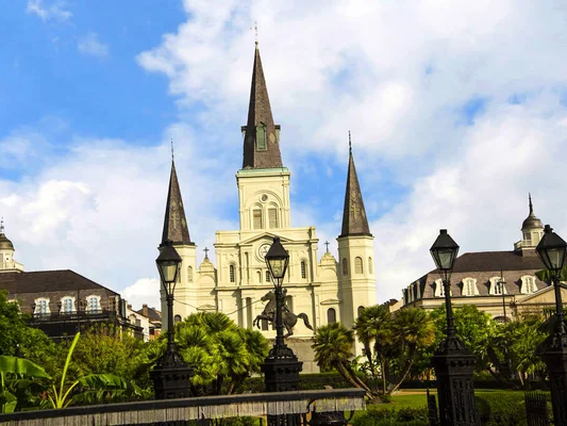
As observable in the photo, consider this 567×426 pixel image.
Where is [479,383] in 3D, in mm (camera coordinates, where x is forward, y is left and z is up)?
(50707, -12445, -10858)

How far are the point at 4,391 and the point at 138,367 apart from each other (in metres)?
15.2

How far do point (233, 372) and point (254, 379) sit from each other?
43.9 feet

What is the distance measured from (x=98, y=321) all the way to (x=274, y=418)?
62.4 m

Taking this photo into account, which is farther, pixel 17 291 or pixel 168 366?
pixel 17 291

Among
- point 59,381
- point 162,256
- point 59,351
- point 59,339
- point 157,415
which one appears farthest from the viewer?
point 59,339

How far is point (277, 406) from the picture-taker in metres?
12.8

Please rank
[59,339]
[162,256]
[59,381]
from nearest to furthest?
[162,256], [59,381], [59,339]

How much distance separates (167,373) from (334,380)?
120 feet

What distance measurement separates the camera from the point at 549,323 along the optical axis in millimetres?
21050

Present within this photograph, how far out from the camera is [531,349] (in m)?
43.0

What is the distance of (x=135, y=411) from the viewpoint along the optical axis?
11936 millimetres

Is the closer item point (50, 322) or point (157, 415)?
point (157, 415)

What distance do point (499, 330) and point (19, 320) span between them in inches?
1216

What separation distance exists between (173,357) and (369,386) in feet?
118

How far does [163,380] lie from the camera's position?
526 inches

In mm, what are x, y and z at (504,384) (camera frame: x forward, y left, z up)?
(47622, -13207, -10258)

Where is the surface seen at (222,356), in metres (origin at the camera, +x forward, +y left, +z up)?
(35.91, 2.74, -6.47)

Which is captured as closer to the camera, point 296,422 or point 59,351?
point 296,422

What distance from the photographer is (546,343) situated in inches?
513

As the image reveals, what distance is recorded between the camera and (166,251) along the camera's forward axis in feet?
49.9

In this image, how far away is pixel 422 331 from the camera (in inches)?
1525

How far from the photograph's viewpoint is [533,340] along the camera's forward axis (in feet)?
141
